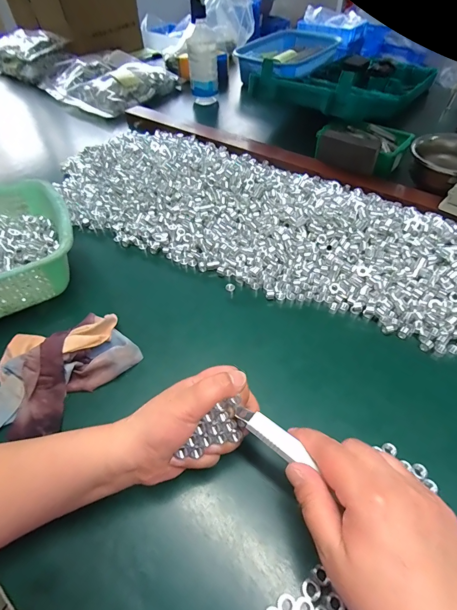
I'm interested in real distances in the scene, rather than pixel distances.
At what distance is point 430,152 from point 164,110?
2.188 ft

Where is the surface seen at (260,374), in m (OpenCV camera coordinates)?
(0.034, 0.073, 0.351)

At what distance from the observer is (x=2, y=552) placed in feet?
0.823

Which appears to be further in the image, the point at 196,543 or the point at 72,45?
the point at 72,45

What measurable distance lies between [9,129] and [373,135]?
4.250 feet

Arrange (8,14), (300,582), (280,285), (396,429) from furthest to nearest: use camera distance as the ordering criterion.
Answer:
(8,14) → (280,285) → (396,429) → (300,582)

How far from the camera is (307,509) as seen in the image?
20.6cm

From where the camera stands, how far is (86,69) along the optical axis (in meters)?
0.915

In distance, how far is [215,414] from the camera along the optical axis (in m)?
0.260

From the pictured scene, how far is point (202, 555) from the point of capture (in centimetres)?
25.3

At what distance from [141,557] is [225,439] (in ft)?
0.349

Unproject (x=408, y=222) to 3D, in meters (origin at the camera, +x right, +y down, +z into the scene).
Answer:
(0.227, -0.104, 0.422)

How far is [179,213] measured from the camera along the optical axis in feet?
1.619

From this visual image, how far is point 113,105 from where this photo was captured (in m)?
0.816

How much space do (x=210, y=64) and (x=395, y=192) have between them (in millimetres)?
536

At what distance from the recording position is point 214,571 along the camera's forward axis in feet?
0.810

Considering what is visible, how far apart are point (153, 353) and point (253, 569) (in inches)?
8.52

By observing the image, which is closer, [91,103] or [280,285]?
[280,285]

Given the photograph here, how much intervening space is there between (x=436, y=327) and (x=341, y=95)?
0.452 m

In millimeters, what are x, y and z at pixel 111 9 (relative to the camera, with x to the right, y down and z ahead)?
(-352, -889, 1008)

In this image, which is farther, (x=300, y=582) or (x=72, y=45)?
(x=72, y=45)

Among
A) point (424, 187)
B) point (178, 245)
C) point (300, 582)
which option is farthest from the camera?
point (424, 187)

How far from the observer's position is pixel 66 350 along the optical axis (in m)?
0.338
